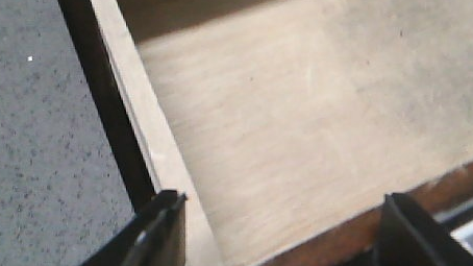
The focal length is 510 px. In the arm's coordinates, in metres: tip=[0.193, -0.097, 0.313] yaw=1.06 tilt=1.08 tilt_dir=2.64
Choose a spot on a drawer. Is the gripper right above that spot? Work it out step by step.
Drawer: at (324, 47)
Where the gripper would land: (281, 258)
Offset right in the picture ≈ 0.022 m
Offset up in the picture ≈ 0.142 m
Picture right, in the arm's axes = (cos(yaw), sin(yaw)) = (cos(1.06), sin(1.06)) = (0.489, 0.872)
Picture up, in the arm's axes = (-sin(yaw), cos(yaw)) = (-0.872, 0.489)
Move = offset right × picture right + offset up × picture up = 0.022 × (0.489, 0.872) + 0.142 × (-0.872, 0.489) = (-0.113, 0.089) m
Goal = tip + move = (0.193, -0.097) + (-0.113, 0.089) = (0.080, -0.008) m
Length of the move = √((-0.113)² + 0.089²) = 0.144 m
Lined up (within 0.02 m)? 0.144 ≥ 0.02, so no
